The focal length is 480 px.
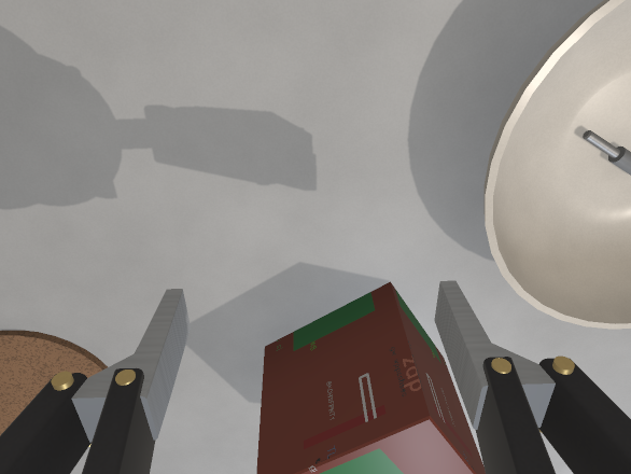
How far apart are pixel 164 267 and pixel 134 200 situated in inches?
1.44

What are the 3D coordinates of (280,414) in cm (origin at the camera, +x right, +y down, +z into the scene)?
(-1.5, 7.8, 21.3)

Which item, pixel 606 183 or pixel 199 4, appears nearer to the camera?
pixel 199 4

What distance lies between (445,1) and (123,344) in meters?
0.219

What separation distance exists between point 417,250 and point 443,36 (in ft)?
0.315

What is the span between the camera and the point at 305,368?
225 mm

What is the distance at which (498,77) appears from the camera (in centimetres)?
18.8

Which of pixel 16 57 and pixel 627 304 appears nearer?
pixel 16 57

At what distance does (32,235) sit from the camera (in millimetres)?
216

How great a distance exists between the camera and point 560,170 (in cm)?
20.6

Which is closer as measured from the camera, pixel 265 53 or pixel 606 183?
pixel 265 53

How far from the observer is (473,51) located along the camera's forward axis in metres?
0.182

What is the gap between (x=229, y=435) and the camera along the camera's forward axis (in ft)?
0.969

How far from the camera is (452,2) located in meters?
0.173

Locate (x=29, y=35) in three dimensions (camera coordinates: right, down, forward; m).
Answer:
(-0.103, -0.073, 0.172)

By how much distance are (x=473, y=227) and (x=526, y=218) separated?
24 millimetres

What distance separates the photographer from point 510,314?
0.831 ft

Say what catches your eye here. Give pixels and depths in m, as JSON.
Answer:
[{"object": "coaster", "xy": [17, 373], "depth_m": 0.254}, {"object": "box", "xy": [363, 406], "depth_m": 0.190}, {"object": "bowl", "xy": [570, 185], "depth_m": 0.210}, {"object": "plug", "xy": [622, 158], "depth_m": 0.196}]
